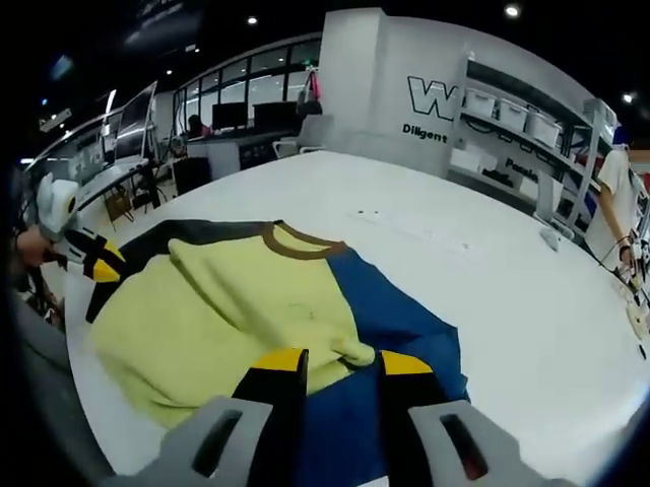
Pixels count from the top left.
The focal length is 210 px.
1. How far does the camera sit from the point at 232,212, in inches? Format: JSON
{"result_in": 15.8}
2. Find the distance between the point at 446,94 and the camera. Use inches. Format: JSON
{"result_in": 65.9}
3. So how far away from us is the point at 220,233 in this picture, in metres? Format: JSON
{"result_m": 0.329}
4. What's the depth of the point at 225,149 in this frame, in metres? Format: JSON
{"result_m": 1.783}
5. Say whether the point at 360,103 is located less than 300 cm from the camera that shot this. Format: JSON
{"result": true}
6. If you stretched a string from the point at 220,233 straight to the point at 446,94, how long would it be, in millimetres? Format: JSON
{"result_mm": 2620}
